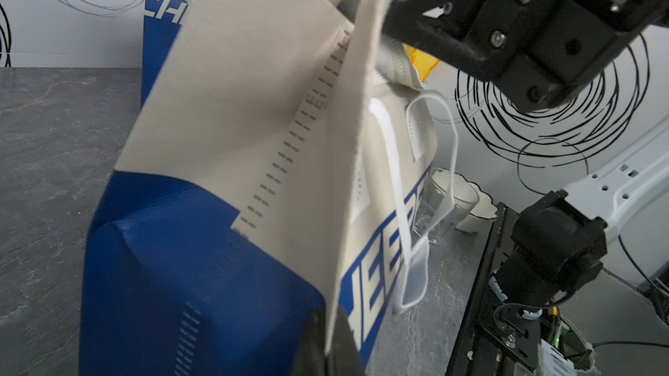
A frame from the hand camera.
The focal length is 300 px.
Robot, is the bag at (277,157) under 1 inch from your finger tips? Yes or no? no
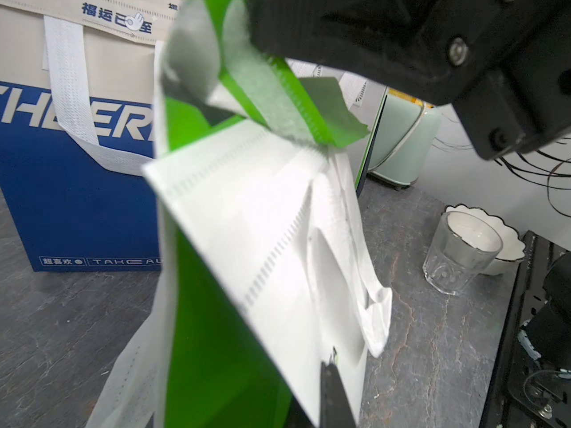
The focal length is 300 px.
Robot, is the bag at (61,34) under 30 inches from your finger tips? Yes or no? yes
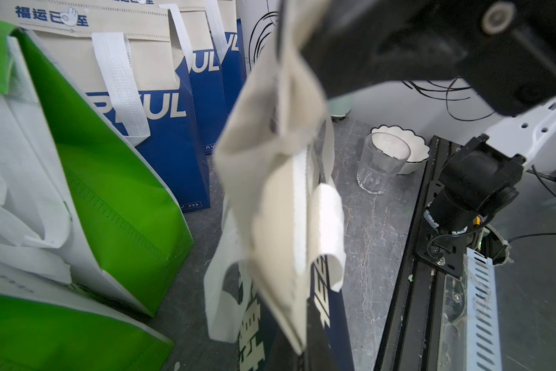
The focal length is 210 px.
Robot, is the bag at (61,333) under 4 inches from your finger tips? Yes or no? no
